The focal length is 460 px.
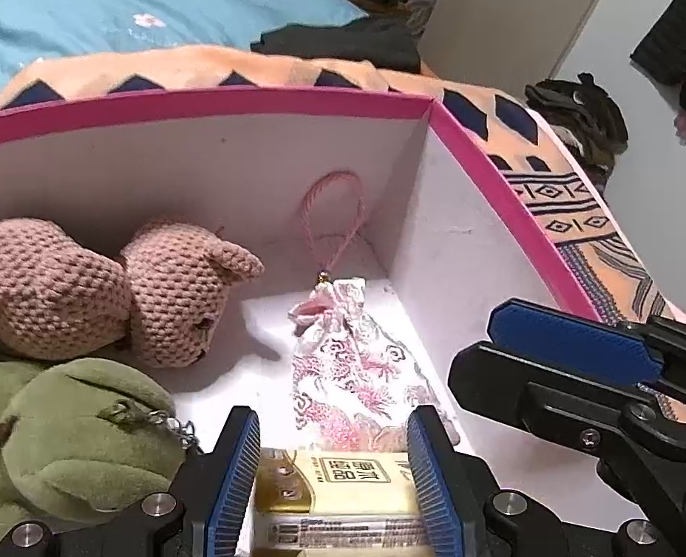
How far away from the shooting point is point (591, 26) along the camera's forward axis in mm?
1334

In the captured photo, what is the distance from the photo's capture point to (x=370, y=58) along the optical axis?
60.9cm

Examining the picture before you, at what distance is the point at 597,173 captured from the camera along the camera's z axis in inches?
53.68

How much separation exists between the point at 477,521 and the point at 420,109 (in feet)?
0.613

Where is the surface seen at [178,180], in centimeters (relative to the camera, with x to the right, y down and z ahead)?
(-7.2, -4.4, 18.9)

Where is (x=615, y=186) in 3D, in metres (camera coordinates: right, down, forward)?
(0.970, -0.340, 1.400)

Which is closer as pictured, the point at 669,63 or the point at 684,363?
the point at 684,363

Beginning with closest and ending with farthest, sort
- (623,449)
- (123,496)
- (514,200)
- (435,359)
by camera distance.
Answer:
(623,449)
(123,496)
(514,200)
(435,359)

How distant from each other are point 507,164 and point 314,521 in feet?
1.235

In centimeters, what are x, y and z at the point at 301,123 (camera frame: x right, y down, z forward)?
(-1.8, -6.8, 19.2)

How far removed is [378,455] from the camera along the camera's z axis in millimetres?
149

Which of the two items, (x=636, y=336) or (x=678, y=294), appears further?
(x=678, y=294)

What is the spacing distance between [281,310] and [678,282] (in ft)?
4.942

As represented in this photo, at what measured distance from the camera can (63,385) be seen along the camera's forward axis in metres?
0.121

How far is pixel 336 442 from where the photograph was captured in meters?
0.170

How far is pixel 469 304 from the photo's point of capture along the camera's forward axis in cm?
21.3

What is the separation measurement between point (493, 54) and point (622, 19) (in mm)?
663

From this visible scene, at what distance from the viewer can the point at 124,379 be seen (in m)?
0.129

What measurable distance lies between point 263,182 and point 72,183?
9.0 cm

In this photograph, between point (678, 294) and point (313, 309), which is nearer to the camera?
point (313, 309)

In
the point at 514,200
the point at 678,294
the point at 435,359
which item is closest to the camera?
the point at 514,200

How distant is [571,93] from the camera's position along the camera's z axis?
4.224 feet

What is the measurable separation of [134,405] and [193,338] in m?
0.057
